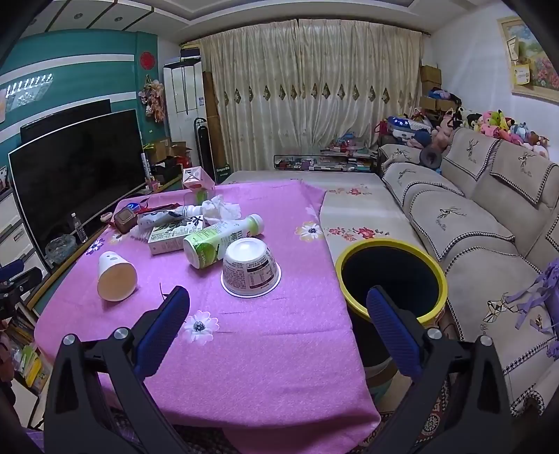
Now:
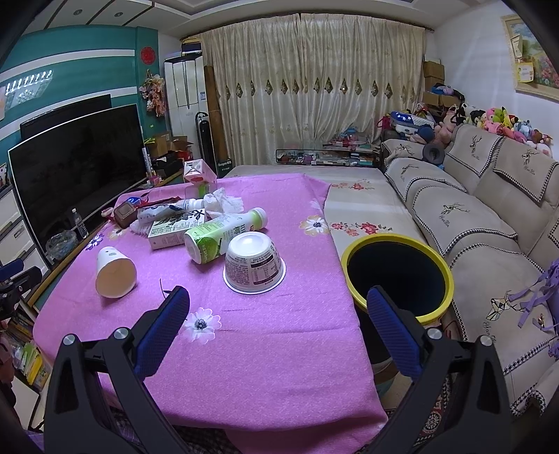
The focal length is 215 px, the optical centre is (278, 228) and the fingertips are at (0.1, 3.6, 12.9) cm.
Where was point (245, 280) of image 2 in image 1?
[242, 284]
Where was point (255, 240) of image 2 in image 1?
[251, 246]
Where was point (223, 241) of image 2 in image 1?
[221, 246]
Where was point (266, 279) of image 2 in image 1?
[262, 283]
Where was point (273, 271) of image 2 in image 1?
[268, 275]
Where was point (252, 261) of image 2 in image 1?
[248, 265]
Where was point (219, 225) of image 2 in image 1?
[216, 231]
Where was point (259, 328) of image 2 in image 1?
[255, 330]
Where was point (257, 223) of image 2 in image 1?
[254, 229]
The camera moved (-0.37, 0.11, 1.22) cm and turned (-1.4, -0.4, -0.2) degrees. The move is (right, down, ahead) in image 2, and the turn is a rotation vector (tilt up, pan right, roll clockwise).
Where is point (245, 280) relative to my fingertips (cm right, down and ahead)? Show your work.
In image 1: (242, 284)
Lens distortion: small
Corrected for the turn = (242, 284) rotated by (1.4, 0.4, 0.2) degrees = (244, 278)
Parallax in y = 278 − 280 = -2 px, too small to triangulate
Depth by eye ≈ 27.1 cm
Right of the camera ≈ -4.2 cm
Down from the camera ≈ 6.7 cm
From the fingertips = (right, down, depth) − fingertips = (-4.2, 6.7, 27.1) − (0.1, 3.6, 12.9) = (-4.3, 3.1, 14.2) cm
Would closing now pinch that exact spot? no
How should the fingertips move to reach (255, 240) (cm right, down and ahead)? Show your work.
In image 1: (251, 246)
Lens distortion: small
Corrected for the turn = (251, 246) rotated by (1.4, 0.4, 0.2) degrees = (253, 241)
Parallax in x = 253 − 255 = -2 px, too small to triangulate
Depth by eye ≈ 28.9 cm
Right of the camera = (x − centre x) × depth / focal length = (255 − 278) × 28.9 / 215 = -3.1 cm
Down from the camera = (y − centre y) × depth / focal length = (240 − 228) × 28.9 / 215 = 1.6 cm
From the fingertips = (right, down, depth) − fingertips = (-3.1, 1.6, 28.9) − (0.1, 3.6, 12.9) = (-3.2, -2.0, 16.0) cm
Would closing now pinch that exact spot? no
